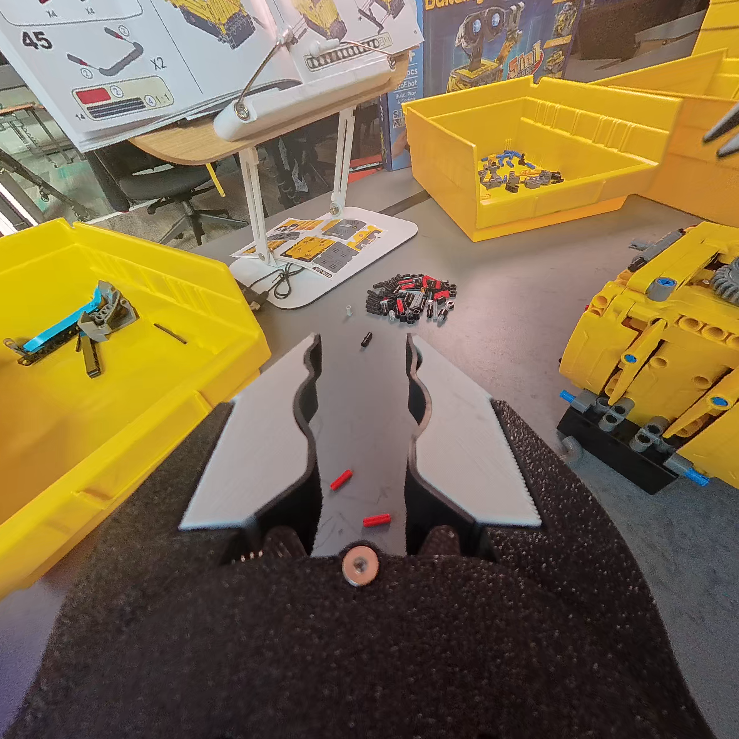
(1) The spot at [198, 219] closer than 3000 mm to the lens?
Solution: Yes.
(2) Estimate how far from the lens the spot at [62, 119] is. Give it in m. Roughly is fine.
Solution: 0.18 m.
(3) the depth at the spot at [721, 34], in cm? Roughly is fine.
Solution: 46 cm.
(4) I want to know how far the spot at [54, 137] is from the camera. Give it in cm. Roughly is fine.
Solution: 334 cm.
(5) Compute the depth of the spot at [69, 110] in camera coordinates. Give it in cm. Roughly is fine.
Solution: 18 cm.
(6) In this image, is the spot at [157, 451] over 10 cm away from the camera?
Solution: Yes.
